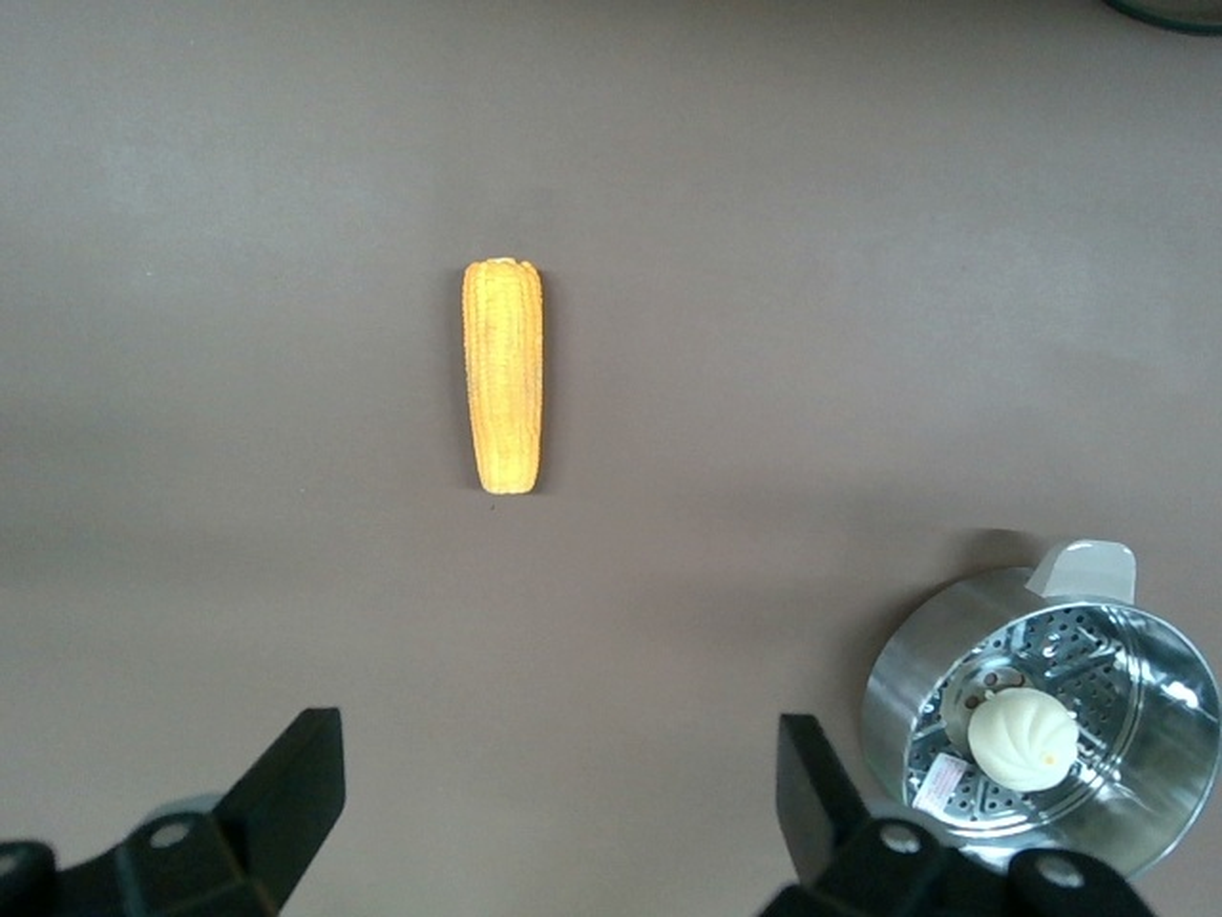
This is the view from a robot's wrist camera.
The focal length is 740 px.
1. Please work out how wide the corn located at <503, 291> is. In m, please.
~0.048 m.
